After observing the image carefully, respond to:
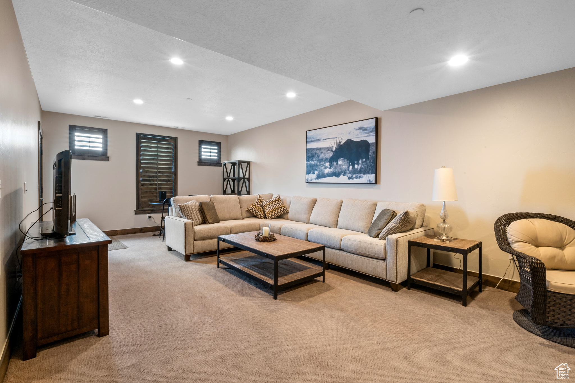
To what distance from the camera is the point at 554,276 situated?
2230 millimetres

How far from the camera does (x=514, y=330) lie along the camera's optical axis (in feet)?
7.30

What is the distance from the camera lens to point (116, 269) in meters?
3.68

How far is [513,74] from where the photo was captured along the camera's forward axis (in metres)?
2.82

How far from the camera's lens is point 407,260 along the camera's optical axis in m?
3.12

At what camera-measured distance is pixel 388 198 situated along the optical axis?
412 centimetres

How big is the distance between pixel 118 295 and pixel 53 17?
2.55 m

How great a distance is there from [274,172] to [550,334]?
490 centimetres

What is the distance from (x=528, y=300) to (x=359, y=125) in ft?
9.87

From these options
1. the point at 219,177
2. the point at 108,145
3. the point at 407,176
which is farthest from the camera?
the point at 219,177

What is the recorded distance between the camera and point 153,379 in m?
1.64

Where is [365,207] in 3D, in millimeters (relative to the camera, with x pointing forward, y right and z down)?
(4055, 1135, 237)

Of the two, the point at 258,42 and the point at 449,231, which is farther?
the point at 449,231

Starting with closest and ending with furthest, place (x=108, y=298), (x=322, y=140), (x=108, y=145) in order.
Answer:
(x=108, y=298)
(x=322, y=140)
(x=108, y=145)

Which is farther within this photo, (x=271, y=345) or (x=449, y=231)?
(x=449, y=231)

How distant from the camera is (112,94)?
13.7 feet

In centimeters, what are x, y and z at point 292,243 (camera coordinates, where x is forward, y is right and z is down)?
(339, 6, 64)

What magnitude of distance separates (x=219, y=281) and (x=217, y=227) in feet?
4.25

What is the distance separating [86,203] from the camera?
566cm

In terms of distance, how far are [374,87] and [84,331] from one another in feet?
11.4

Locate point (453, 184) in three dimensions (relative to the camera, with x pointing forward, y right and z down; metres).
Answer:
(3.08, 1.83, -0.07)

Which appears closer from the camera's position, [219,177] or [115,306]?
[115,306]

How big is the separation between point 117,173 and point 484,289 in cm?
672
